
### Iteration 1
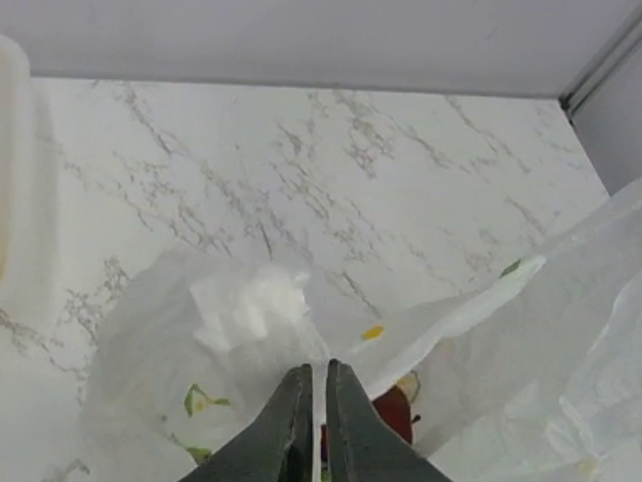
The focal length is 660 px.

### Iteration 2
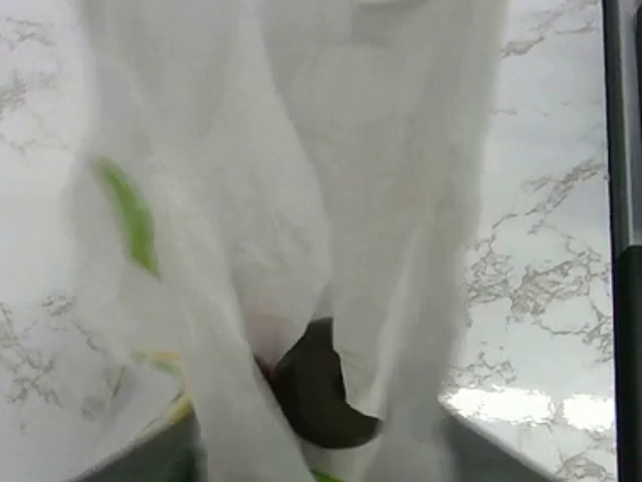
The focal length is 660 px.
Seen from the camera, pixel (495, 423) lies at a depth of 34.7 cm.
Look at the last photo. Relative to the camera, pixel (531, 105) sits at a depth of 42.0 cm.
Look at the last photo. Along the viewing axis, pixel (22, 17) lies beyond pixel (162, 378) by 8.5 cm.
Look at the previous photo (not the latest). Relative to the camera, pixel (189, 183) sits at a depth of 67.9 cm.
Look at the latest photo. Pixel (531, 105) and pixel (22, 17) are 33.0 cm apart.
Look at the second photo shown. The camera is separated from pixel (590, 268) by 38.1 cm.
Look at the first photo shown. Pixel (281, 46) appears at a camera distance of 77.8 cm.
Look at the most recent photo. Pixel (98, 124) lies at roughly 41.1 cm from the camera.
